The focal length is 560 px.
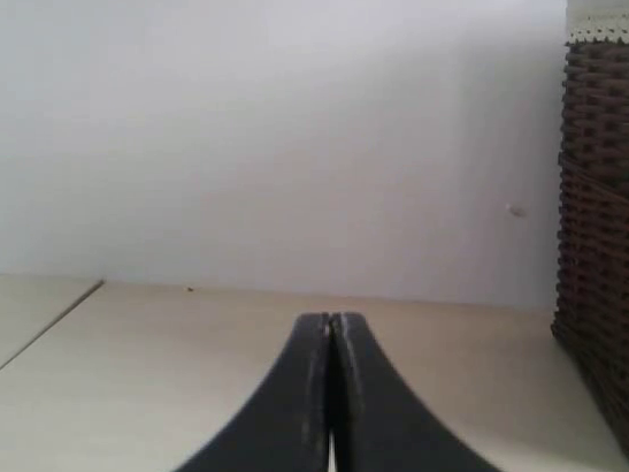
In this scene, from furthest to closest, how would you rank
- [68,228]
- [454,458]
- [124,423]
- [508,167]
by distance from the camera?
[68,228]
[508,167]
[124,423]
[454,458]

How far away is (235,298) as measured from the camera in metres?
0.704

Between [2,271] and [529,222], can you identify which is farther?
[2,271]

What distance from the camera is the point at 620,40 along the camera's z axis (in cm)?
39.9

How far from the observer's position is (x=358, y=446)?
73 mm

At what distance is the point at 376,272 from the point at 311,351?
58.4 cm

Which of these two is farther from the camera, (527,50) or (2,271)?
(2,271)

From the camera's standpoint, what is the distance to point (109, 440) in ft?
1.546

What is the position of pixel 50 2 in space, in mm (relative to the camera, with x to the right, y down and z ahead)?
(-290, -256, 620)

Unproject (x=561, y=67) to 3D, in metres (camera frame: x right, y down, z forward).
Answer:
(0.248, -0.169, 0.559)

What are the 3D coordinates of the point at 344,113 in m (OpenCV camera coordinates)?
(0.033, -0.134, 0.612)

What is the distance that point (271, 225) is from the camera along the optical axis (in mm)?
676

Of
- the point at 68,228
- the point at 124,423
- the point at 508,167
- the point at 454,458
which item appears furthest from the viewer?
the point at 68,228

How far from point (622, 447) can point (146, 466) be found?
36.2 cm

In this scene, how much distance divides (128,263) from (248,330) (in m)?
0.203

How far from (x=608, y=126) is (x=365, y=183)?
269mm

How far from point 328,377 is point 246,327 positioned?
554mm

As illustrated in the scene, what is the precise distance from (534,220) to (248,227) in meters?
0.327

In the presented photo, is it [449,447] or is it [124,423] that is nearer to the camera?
[449,447]

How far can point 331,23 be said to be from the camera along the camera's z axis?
0.579 metres

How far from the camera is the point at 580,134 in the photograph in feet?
1.598

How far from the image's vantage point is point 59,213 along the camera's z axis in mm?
717

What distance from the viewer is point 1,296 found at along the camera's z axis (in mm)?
709
